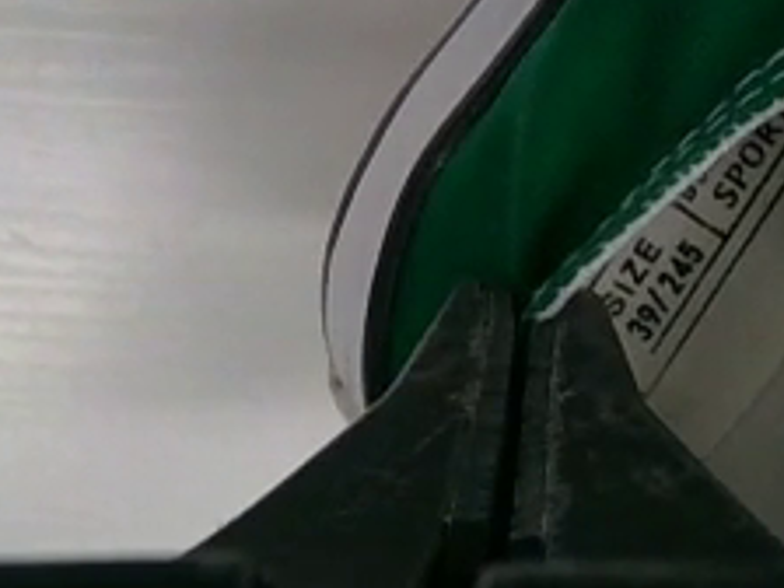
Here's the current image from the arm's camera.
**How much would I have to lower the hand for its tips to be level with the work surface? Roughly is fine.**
11 cm

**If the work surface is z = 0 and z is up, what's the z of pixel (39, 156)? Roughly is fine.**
0 cm

